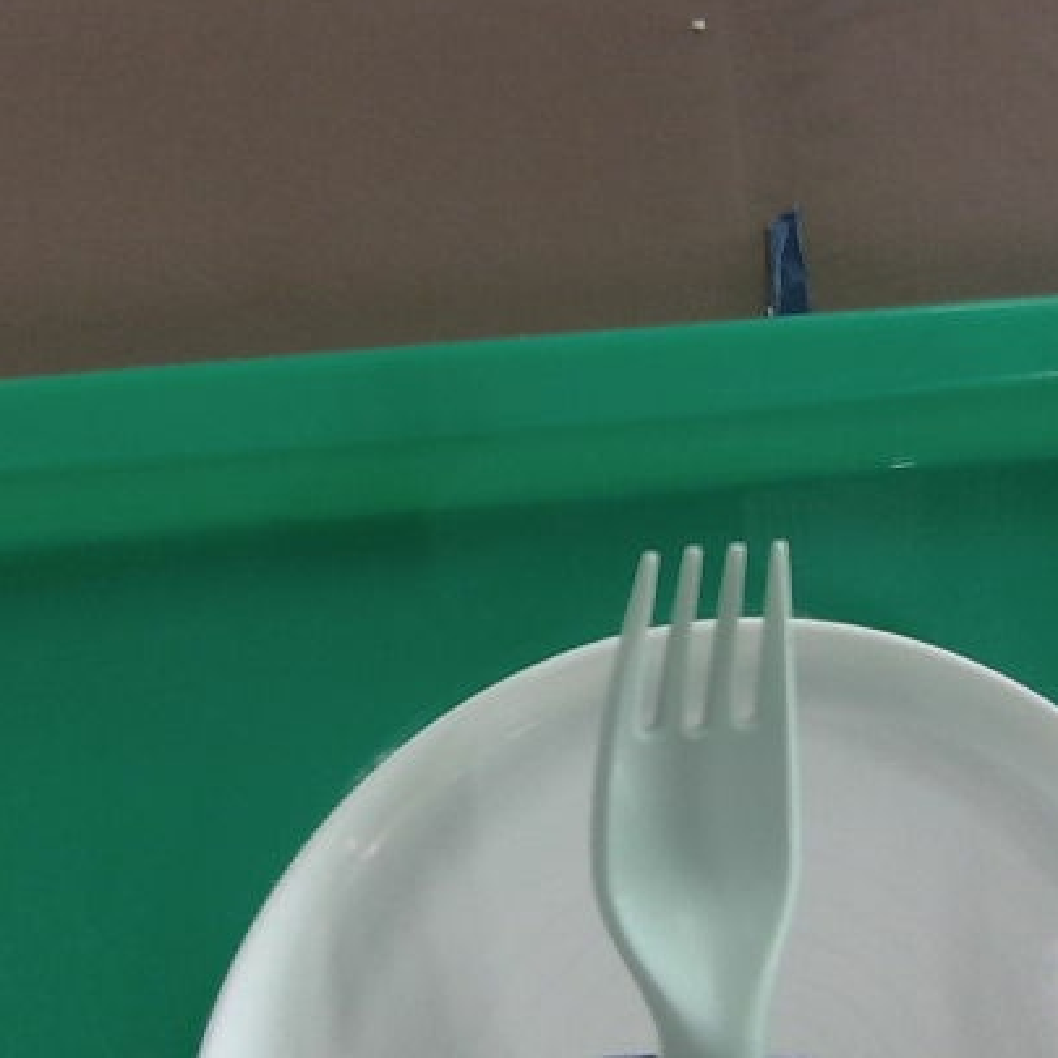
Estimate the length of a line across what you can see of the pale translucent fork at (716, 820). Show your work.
True size ≈ 2.5 cm
Edge pixels: (594, 820), (798, 820)
Size in the image = 798 - 594 = 204 px
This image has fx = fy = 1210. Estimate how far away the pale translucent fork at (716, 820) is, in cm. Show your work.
Depth = focal length * true size / size in the image = 1210 * 2.5 / 204 = 14.8 cm
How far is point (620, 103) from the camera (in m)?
0.220
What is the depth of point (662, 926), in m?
0.143
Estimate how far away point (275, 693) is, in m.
0.211
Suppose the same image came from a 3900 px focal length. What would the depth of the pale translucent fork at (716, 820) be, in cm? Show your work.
Depth = focal length * true size / size in the image = 3900 * 2.5 / 204 = 47.8 cm
